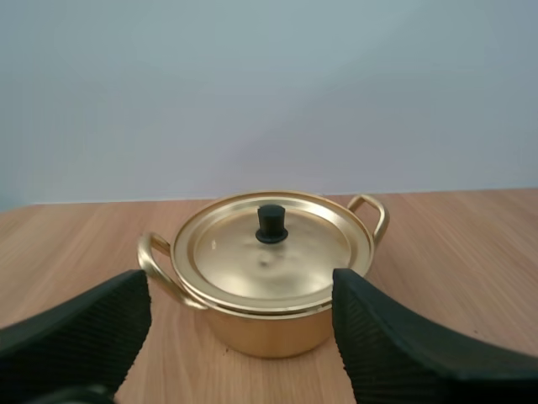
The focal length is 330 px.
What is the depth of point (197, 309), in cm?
23.2
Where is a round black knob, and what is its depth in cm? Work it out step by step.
Location: (271, 231)
Opposite edges: (271, 204), (271, 242)
Span in pixels = 242 − 204 = 38 px
Actual span ≈ 3.1 cm
Depth = focal length × actual span / span in pixels = 330 × 3.1 / 38 = 26.9 cm
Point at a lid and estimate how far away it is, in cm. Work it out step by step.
Location: (261, 252)
Opposite edges: (173, 252), (371, 252)
Span in pixels = 371 − 173 = 198 px
Actual span ≈ 15.9 cm
Depth = focal length × actual span / span in pixels = 330 × 15.9 / 198 = 26.5 cm
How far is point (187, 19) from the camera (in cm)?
38.5
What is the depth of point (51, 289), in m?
0.328
